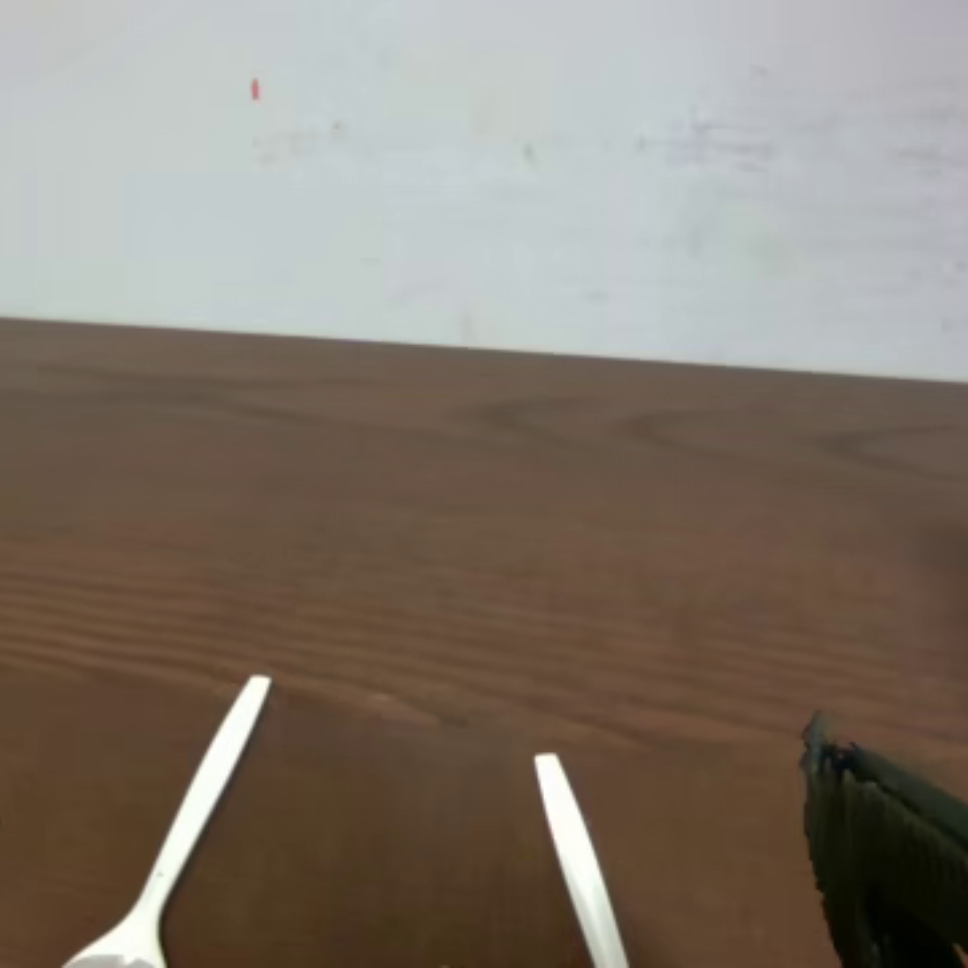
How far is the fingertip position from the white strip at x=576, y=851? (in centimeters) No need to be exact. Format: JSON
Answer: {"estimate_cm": 21}
